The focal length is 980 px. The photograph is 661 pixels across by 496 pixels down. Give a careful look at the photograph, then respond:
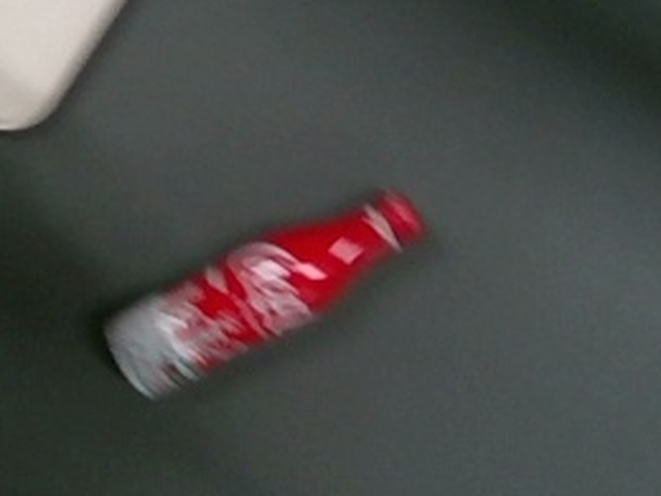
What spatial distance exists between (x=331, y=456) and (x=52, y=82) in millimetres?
289

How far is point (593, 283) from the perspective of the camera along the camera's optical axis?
59.7 centimetres

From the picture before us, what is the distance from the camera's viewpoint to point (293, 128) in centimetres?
59.7

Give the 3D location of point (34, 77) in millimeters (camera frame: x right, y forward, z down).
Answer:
(-184, 599, -106)

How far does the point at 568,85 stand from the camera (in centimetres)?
58.7

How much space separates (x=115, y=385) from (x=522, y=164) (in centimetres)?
28.6

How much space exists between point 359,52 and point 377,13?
0.083 feet

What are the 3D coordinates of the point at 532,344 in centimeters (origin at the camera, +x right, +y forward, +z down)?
(12.2, 60.2, 5.8)

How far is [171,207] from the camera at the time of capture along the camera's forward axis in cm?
60.4

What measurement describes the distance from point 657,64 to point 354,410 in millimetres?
277

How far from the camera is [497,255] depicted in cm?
59.8

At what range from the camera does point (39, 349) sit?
0.62 metres

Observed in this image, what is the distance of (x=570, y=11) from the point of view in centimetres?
58.3

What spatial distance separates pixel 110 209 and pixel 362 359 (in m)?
0.18

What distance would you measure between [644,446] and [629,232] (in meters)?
0.13

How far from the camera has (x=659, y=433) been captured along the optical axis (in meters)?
0.60

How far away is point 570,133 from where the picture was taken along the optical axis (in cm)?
59.0

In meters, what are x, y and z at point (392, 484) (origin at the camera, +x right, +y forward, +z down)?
(0.038, 0.613, 0.145)
